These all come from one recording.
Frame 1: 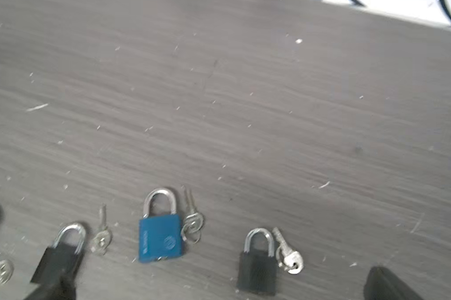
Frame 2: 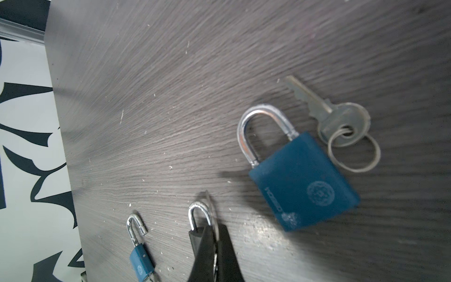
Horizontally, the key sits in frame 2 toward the right.
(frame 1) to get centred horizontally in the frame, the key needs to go right.
